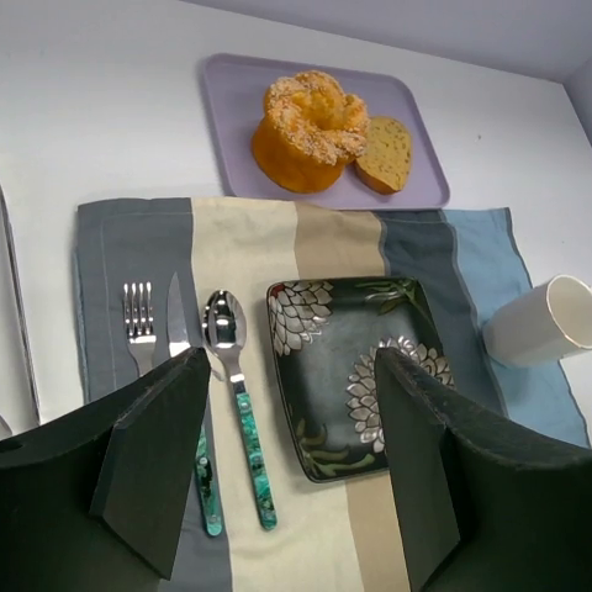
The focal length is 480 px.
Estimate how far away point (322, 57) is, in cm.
65.8
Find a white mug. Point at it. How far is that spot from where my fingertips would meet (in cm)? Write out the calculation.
Where the fingertips would meet: pixel (289, 355), depth ≈ 14.9 cm
White mug: pixel (545, 321), depth ≈ 48.4 cm
Forward = object depth − fingertip depth = 48.4 − 14.9 = 33.5 cm
Right of the fingertips ≈ 24.6 cm
Down from the fingertips ≈ 0.2 cm
Straight-line distance = √(forward² + right² + down²) = √(33.5² + 24.6² + 0.2²) = 41.6 cm
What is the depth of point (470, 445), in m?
0.071
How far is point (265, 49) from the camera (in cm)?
62.0
